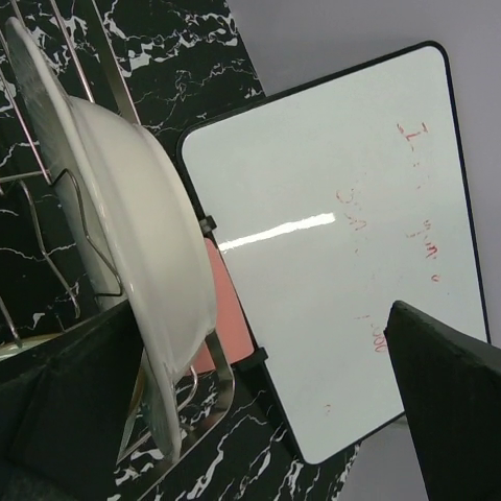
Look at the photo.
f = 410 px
If I poke the dish rack seen at 2,183 on its right side, will it slide toward the centre of the photo?

No

If an object at the centre and the plate seen at 139,213 were listed from left to right, would the plate seen at 139,213 be listed before or after the centre object?

Before

